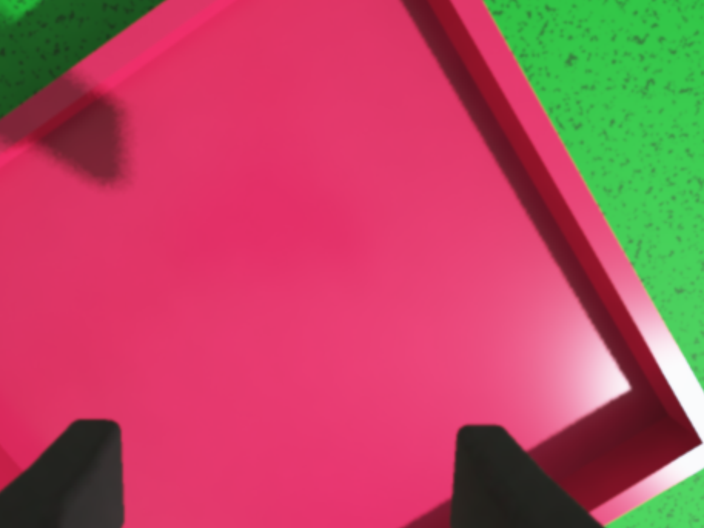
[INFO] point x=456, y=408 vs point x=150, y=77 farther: Point x=456, y=408
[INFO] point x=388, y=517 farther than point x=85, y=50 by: 44mm
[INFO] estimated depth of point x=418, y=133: 220mm
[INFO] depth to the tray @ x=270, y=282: 225mm
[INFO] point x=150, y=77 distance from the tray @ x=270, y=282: 73mm
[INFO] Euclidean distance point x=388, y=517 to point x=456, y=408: 47mm
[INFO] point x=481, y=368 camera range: 240mm
